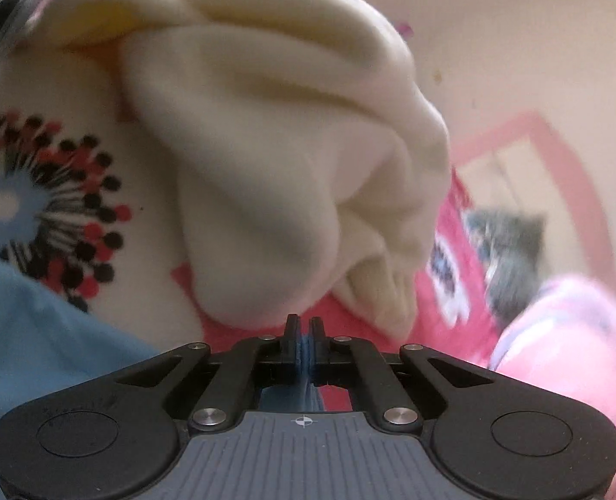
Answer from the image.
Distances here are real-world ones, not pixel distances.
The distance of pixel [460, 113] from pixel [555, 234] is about 686 mm.
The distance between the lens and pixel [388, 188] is 224 mm.
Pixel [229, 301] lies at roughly 151 mm from the camera.
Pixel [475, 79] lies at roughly 1216 mm from the camera.
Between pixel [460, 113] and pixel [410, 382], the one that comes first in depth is pixel [410, 382].
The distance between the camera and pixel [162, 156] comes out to 167 mm.
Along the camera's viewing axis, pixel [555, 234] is 937 mm out.
